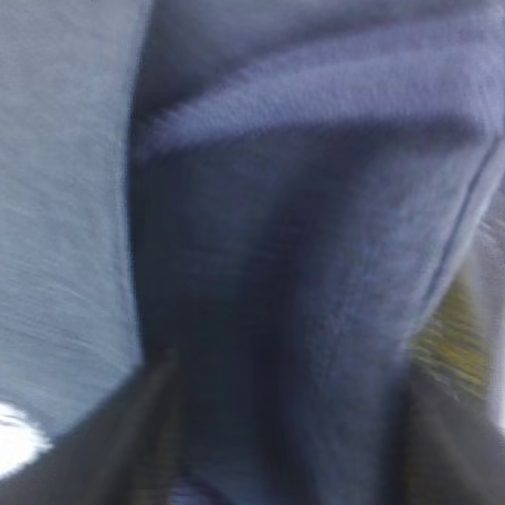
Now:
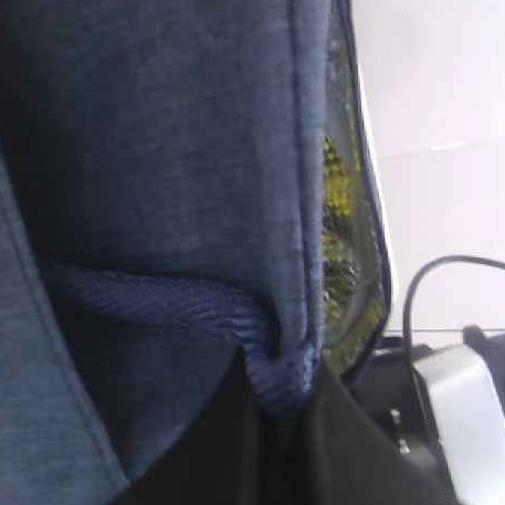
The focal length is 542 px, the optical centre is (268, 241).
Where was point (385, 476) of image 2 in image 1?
on the gripper
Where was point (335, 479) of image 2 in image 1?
on the gripper
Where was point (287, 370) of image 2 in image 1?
on the gripper
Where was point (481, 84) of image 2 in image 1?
out of view
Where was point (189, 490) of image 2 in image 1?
on the gripper
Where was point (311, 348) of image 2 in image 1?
moved
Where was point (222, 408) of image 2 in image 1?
on the gripper
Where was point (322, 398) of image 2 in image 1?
on the gripper
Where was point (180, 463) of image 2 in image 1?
on the gripper
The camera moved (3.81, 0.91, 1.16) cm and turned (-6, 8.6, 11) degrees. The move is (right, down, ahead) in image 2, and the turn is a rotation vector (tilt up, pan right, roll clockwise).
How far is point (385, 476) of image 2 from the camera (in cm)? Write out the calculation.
In image 1: it moves with the camera, so can't triangulate
Estimated depth ≈ 7.2 cm
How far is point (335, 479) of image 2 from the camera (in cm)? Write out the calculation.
In image 1: it moves with the camera, so can't triangulate
Estimated depth ≈ 7.1 cm
